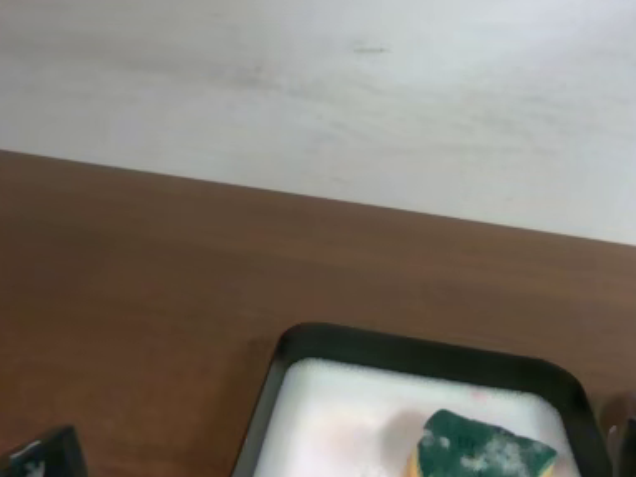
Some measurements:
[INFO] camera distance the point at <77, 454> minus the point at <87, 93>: -52.6 centimeters
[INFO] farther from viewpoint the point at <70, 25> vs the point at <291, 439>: the point at <70, 25>
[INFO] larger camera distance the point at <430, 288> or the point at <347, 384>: the point at <430, 288>
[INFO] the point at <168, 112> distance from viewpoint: 61.6 centimeters
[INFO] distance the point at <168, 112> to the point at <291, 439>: 43.2 centimeters
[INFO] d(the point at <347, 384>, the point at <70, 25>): 49.3 centimeters
